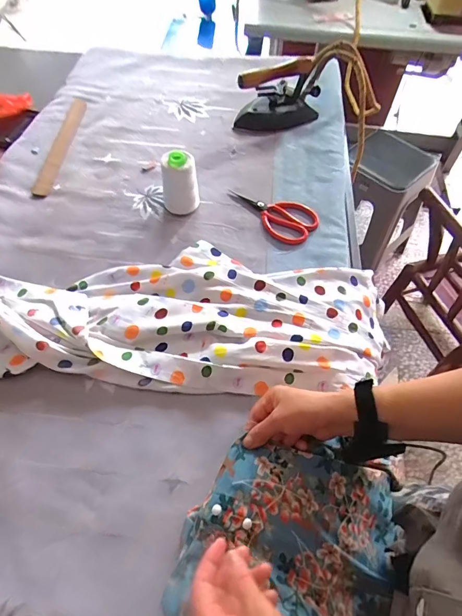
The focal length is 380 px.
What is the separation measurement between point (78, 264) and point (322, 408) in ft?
1.533

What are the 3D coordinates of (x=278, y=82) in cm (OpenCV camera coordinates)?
(11.6, -54.7, 92.7)

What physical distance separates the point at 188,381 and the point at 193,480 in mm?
127

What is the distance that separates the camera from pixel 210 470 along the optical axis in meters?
0.485

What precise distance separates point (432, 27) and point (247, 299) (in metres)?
2.007

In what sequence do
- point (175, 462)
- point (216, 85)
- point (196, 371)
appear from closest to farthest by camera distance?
point (175, 462) → point (196, 371) → point (216, 85)

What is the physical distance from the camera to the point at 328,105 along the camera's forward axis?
0.985 metres

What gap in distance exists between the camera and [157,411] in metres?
0.517

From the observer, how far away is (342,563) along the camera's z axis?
16.31 inches

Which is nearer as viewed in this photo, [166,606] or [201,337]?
[166,606]

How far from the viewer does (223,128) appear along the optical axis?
92.1cm

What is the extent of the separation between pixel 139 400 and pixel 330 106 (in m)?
0.885

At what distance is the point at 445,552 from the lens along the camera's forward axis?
0.970ft

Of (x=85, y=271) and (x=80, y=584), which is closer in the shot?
(x=80, y=584)

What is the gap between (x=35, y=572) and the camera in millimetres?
422

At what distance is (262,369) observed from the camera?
545mm

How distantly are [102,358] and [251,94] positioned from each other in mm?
747

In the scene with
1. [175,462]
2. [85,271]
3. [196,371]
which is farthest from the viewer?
[85,271]

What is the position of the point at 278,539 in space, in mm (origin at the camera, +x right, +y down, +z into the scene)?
(53, 257, 425)

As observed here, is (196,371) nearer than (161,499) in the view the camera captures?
No

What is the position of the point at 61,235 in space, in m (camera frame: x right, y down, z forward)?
(-0.308, -0.132, 0.697)

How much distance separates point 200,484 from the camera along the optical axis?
477 mm

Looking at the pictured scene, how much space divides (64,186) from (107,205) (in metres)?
0.109
